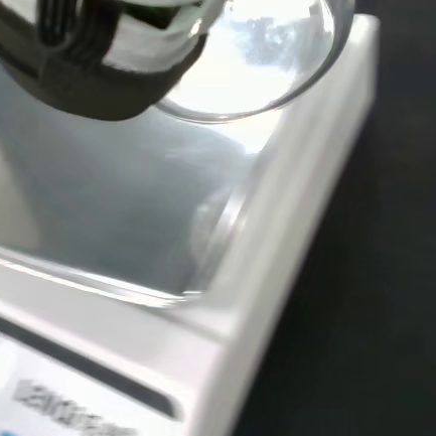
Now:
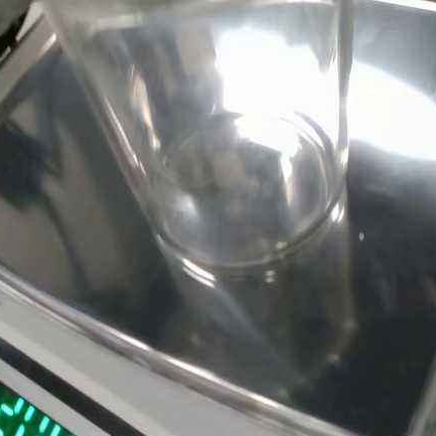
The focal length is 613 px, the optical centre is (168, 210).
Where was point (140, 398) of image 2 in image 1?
[7, 293]
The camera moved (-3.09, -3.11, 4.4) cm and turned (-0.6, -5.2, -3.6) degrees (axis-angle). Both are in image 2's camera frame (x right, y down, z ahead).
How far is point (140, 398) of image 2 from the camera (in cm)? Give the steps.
In image 1: (7, 293)
Lens distortion: small
Corrected for the turn = (7, 293) rotated by (0.6, 5.2, 3.6) degrees = (61, 277)
Disparity in y = 277 - 398 = -121 px
Pixels from centre = 277 - 210 = 67 px
Depth = (focal length × move down - pixels from centre × move ahead) / disparity = (613 × (-3.11) - 67 × 4.4) / (-121) = (-1906.43 - 294.8) / (-121) = -2201.23 / (-121) = 18.2 cm
